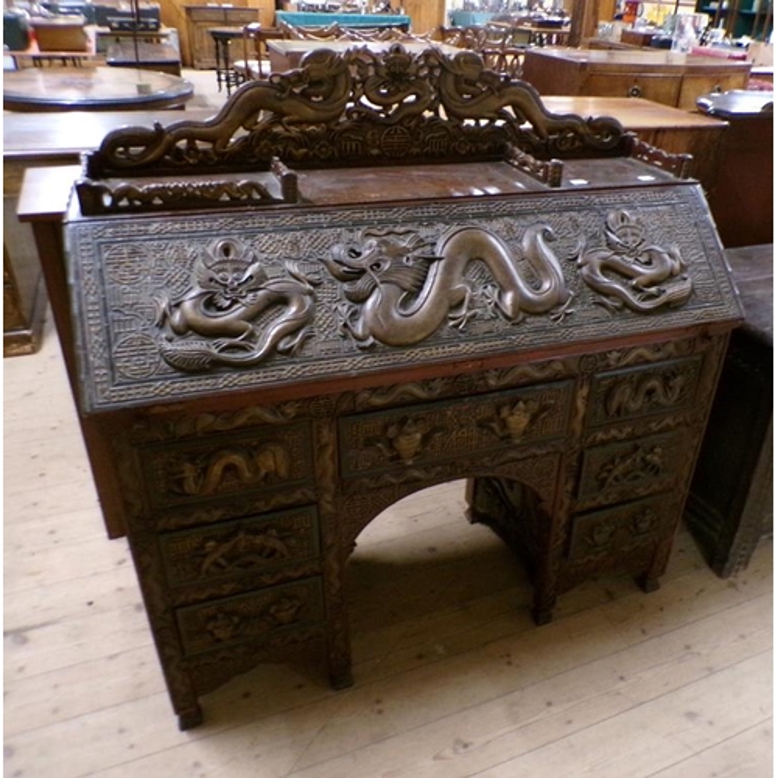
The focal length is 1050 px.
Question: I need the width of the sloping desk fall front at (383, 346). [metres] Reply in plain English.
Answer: About 1.18 m.

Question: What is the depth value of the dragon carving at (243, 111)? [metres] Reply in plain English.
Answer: Depth: 1.94 m.

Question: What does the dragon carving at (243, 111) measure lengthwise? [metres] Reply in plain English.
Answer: About 0.47 m.

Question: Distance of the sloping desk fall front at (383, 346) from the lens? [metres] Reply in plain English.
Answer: Its depth is about 1.77 m.

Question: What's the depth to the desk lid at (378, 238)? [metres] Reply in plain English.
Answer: Depth: 1.86 m.

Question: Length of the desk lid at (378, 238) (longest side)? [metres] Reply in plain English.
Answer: It measures roughly 1.14 m.

